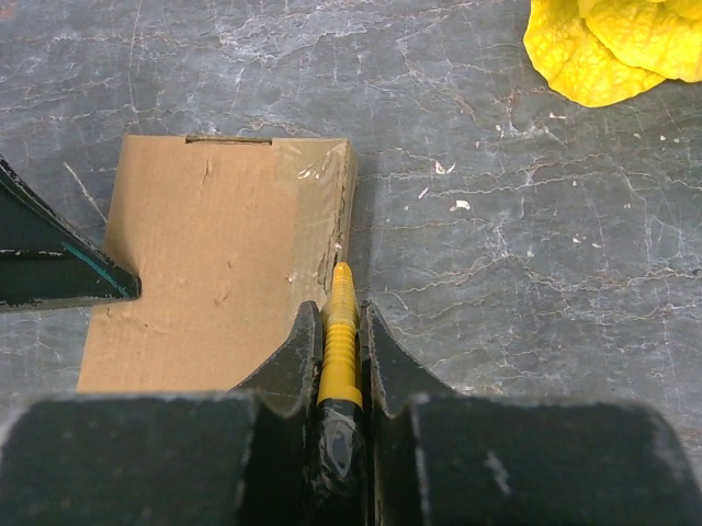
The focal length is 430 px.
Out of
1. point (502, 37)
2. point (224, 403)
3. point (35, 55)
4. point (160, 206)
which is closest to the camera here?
point (224, 403)

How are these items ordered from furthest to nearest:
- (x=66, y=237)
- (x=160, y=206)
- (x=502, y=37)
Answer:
(x=502, y=37)
(x=160, y=206)
(x=66, y=237)

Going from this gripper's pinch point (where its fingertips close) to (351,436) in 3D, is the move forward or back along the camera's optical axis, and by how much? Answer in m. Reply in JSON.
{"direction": "back", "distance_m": 0.068}

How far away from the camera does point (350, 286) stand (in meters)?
0.16

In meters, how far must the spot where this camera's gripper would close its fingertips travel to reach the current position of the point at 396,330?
0.09

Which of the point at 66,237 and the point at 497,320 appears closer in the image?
the point at 66,237

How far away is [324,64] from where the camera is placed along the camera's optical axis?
0.27 m

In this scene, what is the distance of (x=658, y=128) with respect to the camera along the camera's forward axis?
9.41 inches

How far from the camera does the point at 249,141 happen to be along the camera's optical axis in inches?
8.90

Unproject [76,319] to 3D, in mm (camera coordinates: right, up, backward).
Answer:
(-166, -34, -259)

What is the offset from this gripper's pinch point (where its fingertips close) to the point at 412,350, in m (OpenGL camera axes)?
(0.037, -0.029, -0.084)

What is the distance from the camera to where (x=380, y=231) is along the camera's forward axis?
0.809 feet

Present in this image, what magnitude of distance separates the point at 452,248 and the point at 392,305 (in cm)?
4.7

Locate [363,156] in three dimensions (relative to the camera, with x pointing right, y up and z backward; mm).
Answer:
(9, 64, -256)

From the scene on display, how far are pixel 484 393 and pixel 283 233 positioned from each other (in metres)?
0.13

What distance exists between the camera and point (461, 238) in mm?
241

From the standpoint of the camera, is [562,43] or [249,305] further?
[562,43]

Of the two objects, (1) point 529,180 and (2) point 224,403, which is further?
(1) point 529,180

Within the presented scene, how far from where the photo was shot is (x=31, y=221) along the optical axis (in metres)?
0.19

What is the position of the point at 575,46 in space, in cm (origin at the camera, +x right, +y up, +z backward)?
(13.1, 12.6, -24.6)

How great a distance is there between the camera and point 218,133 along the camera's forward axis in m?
0.27

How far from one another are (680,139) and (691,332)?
0.350 ft

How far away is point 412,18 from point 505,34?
58mm

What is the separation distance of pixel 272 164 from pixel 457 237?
10.9 centimetres

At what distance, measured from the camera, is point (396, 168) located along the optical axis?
0.827ft

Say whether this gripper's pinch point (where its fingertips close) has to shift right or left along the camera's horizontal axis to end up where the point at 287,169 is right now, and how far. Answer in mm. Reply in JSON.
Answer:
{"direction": "left", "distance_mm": 29}

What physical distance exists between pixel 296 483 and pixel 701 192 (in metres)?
0.27
